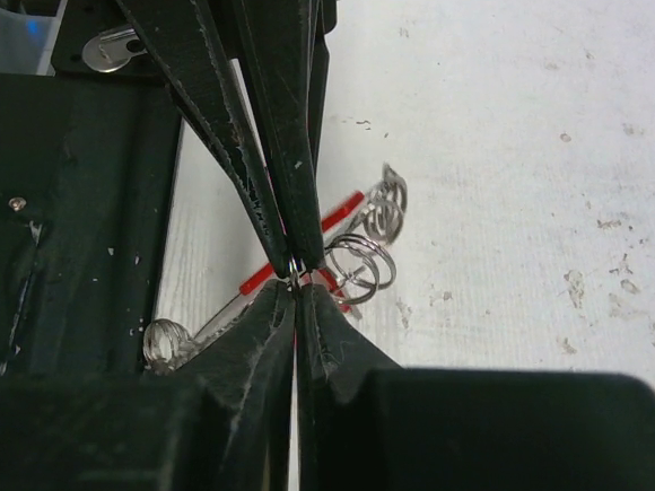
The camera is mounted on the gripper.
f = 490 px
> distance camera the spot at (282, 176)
0.121 m
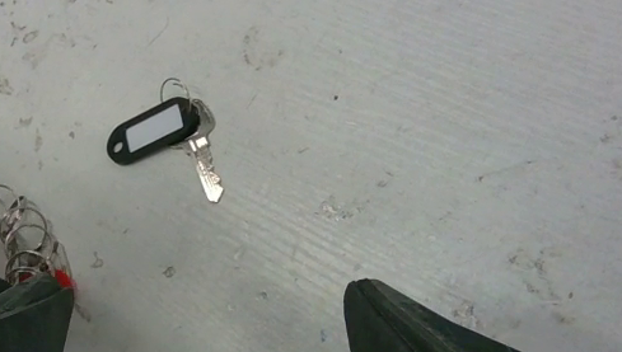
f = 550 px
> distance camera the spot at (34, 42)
0.297 m
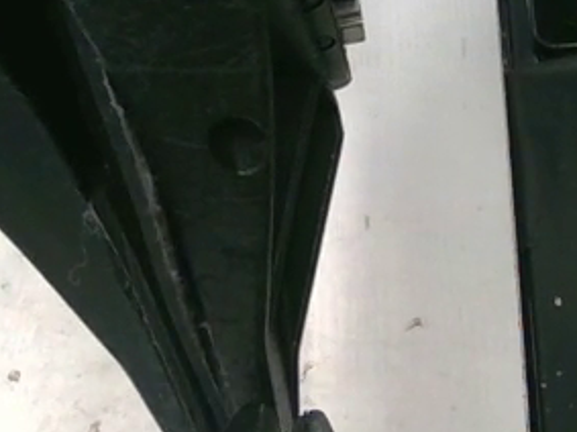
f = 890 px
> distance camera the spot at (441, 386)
0.304 m
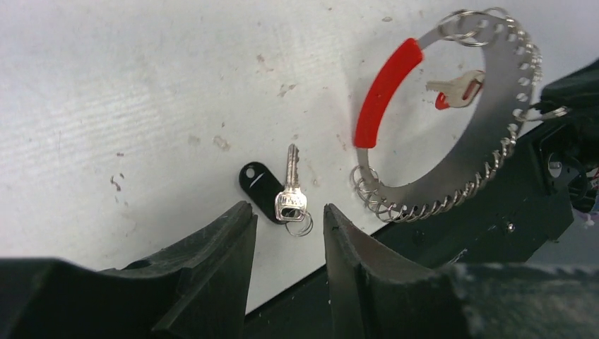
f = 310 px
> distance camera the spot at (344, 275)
0.076 m
